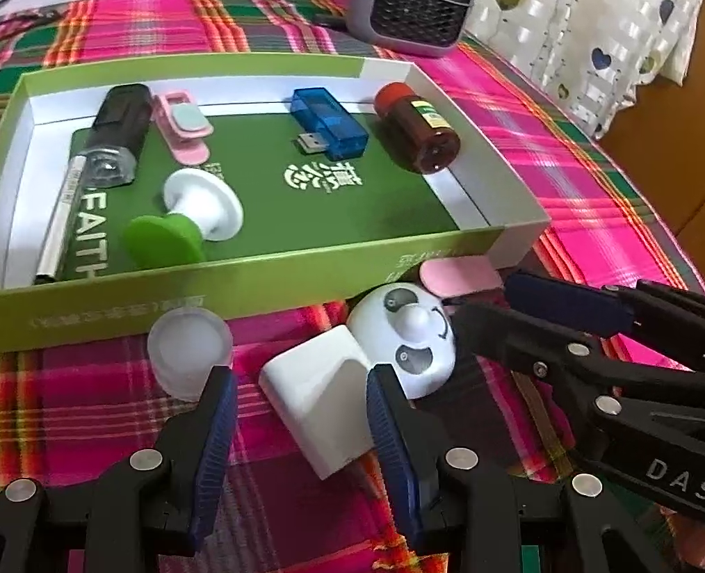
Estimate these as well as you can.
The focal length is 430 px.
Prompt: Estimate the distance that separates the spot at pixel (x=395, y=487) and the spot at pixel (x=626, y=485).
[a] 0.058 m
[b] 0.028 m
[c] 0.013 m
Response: [a]

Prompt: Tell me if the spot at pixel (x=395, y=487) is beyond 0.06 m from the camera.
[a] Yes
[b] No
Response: [a]

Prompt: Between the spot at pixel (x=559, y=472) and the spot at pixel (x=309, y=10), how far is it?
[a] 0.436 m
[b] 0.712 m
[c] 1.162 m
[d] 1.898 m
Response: [a]

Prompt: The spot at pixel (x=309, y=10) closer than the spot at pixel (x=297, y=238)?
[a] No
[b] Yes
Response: [a]

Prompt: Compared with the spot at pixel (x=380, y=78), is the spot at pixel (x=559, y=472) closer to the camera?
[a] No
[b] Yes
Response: [b]

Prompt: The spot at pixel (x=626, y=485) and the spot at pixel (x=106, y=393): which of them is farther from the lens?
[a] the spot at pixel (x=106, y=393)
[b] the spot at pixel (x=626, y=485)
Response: [a]

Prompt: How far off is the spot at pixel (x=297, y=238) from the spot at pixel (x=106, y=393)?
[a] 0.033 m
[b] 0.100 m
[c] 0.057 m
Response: [b]

